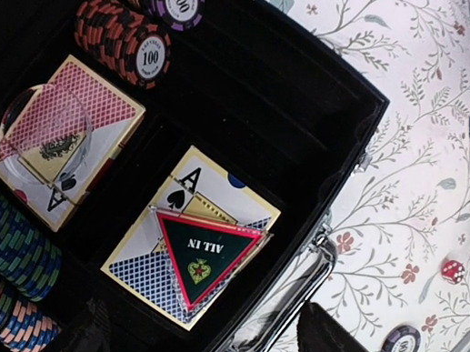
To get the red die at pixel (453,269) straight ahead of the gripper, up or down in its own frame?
down
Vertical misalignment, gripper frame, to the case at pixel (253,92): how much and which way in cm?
up: 4.7 centimeters
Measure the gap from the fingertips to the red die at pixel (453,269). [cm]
23.4 centimeters
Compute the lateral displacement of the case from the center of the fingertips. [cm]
right: 3.0 centimeters
